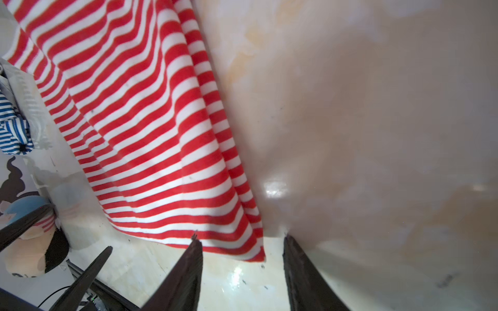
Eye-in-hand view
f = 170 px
From the end effector fingertips to the cloth at (115,57) it is 133 millimeters.
